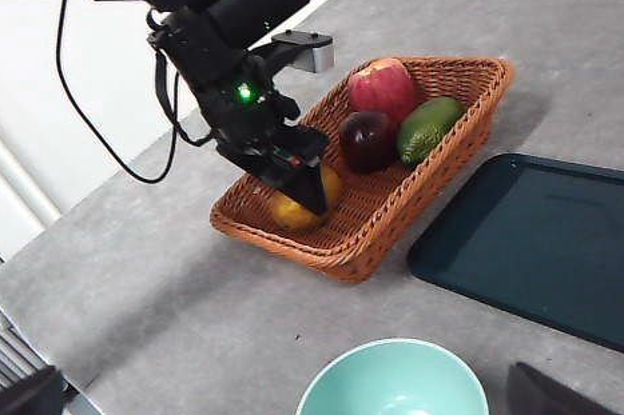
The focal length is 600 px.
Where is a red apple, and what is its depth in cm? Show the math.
Location: (385, 88)
Endpoints: (360, 111), (407, 73)
Size in the image = √((407 - 360)² + (111 - 73)²) = 60 px
Real size ≈ 6.1 cm
Distance = focal length · real size / size in the image = 600 · 6.1 / 60 = 61.0 cm
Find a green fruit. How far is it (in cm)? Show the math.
Location: (430, 126)
Endpoints: (398, 157), (452, 97)
Size in the image = √((452 - 398)² + (157 - 97)²) = 81 px
Real size ≈ 7.6 cm
Distance = focal length · real size / size in the image = 600 · 7.6 / 81 = 56.3 cm
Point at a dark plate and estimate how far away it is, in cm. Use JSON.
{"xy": [568, 260], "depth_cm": 46.1}
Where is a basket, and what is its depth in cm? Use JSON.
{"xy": [382, 219], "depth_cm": 49.0}
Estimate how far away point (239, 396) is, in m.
0.494
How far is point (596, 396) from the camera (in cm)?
38.2
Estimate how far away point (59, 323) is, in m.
0.669
